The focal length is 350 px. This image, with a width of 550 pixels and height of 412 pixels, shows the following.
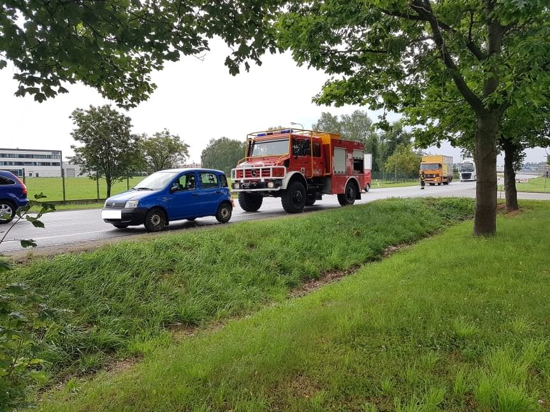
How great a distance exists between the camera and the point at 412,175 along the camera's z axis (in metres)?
70.8

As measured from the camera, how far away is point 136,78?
4078 millimetres

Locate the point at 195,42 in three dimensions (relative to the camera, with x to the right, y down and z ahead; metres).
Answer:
(-0.77, -1.59, 3.43)

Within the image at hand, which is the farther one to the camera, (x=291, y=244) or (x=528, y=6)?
(x=291, y=244)

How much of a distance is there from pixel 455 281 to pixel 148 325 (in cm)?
448

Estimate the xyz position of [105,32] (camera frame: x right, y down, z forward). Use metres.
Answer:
(-1.34, -1.37, 2.79)

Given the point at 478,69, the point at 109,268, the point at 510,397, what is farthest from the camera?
the point at 478,69

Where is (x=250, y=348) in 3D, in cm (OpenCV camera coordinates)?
(-26, 147, 363)

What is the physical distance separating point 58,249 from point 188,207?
3703 millimetres

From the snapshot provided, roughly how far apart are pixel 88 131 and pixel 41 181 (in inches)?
719

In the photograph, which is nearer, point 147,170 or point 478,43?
point 478,43

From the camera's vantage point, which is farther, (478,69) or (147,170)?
(147,170)

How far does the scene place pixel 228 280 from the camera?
620 centimetres

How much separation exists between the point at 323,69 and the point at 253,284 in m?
4.47

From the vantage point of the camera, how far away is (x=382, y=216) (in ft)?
39.8

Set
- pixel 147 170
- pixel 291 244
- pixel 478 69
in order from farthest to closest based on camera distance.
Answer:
pixel 147 170, pixel 291 244, pixel 478 69

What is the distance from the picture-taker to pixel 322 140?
48.8 feet

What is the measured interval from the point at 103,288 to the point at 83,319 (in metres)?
0.66

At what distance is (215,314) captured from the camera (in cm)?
535

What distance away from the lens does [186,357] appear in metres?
3.57

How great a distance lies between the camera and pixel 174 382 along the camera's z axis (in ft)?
10.1

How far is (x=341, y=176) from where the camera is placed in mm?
15555

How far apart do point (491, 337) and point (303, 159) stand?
10864 mm
